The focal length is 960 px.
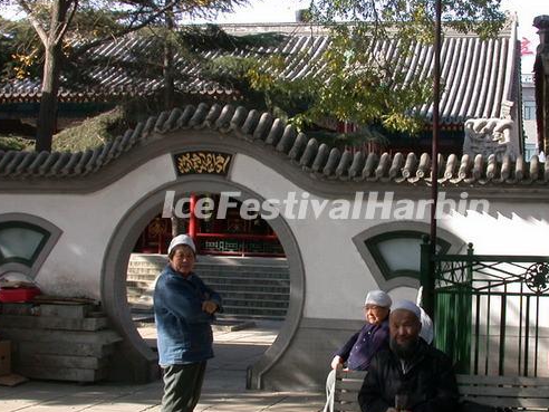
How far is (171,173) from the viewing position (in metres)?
10.1

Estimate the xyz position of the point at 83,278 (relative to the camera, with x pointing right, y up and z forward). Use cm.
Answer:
(-208, -79, 1051)

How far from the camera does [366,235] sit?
971cm

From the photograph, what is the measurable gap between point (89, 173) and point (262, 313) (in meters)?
8.55

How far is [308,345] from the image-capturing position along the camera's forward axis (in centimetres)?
986

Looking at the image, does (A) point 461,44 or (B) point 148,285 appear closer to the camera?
(B) point 148,285

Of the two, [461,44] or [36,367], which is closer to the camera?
[36,367]

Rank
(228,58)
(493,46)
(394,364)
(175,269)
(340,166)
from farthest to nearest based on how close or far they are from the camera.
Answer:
(493,46)
(228,58)
(340,166)
(175,269)
(394,364)

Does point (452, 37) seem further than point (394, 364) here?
Yes

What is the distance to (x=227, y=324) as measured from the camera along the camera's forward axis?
16.9m

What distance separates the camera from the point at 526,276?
5.67m

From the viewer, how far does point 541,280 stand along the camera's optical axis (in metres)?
5.43

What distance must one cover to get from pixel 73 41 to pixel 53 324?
6.99 metres

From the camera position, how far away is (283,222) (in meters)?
9.94

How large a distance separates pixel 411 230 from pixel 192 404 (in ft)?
12.0

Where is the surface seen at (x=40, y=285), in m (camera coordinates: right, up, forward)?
(-2.57, -0.87, 10.69)

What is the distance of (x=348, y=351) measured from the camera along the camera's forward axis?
22.5ft

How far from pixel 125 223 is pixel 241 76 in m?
6.32

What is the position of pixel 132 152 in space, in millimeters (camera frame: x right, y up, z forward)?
(-1503, 567, 10204)

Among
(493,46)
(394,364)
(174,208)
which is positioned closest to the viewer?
(394,364)

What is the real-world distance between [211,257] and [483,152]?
703 cm

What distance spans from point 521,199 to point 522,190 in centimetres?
11

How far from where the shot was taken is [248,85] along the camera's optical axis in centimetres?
1645
